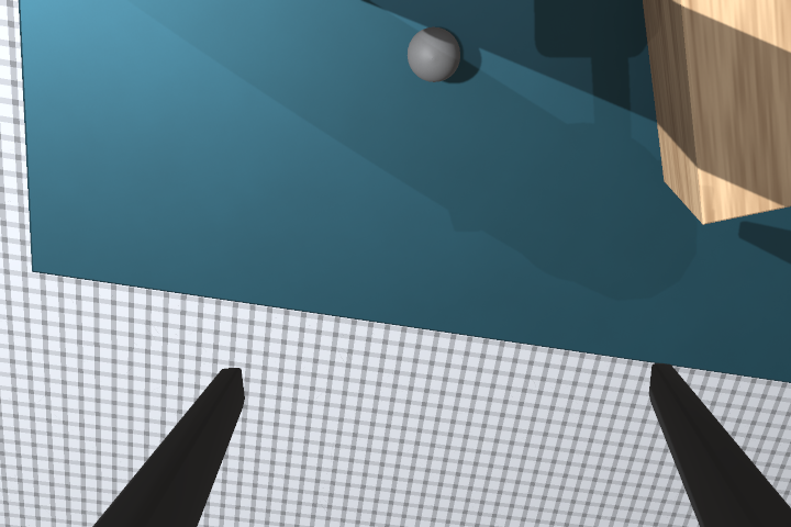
Prompt: I need to center on the block near column 735, row 103. Shift left or right?
Response: right

Prompt: Looking down the gripper's axis, how far ahead of the tips is the block near column 735, row 103? Report lengths in cm.
Response: 21.7

Prompt: Determine if the spot at column 32, row 15 is positioned left of the end effector. Write 1 for yes and 0 for no.
Response: 1

